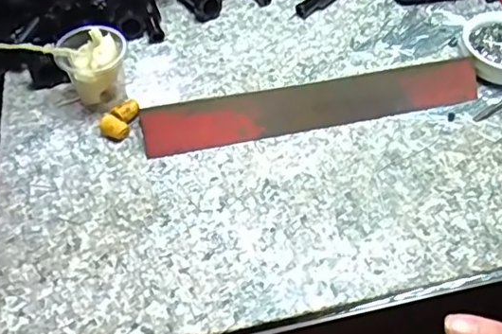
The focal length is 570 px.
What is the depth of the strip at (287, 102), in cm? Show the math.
Endpoints: (142, 135), (475, 79)
Physical size ≈ 25.3 cm
Size in the image = sqrt((475 - 142)^2 + (135 - 79)^2) = 338 px
Distance = focal length * physical size / size in the image = 570 * 25.3 / 338 = 42.7 cm
